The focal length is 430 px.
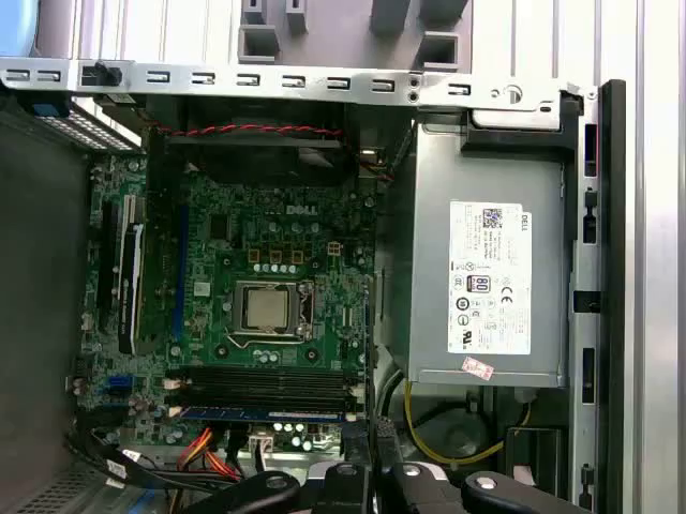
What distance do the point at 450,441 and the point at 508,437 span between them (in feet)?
0.520

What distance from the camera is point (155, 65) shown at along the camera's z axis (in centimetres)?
20.5

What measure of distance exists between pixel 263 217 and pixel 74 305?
170 millimetres

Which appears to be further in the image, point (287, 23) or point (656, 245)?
point (287, 23)

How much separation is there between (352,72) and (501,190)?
0.096m

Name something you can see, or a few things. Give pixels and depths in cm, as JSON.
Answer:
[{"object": "white printed label", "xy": [491, 278], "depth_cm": 21.8}, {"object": "power supply", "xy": [489, 182], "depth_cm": 22.1}, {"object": "motherboard", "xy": [267, 246], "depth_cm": 35.8}]

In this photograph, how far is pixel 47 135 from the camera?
0.307m

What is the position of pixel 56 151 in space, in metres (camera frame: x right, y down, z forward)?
(-0.216, -0.084, 0.320)

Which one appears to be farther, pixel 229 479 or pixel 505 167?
pixel 229 479

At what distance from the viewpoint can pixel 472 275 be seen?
0.218m

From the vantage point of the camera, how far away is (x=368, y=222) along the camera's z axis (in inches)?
14.20

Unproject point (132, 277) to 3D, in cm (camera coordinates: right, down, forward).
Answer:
(-14.1, 1.1, 28.7)

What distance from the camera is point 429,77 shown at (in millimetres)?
209

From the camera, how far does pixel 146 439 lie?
0.348 metres

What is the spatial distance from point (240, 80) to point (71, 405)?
300mm

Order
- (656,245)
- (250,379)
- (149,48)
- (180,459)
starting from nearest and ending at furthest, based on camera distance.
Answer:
(656,245) < (180,459) < (250,379) < (149,48)

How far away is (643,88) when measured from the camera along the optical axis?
0.207 meters

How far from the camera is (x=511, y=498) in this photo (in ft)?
0.307
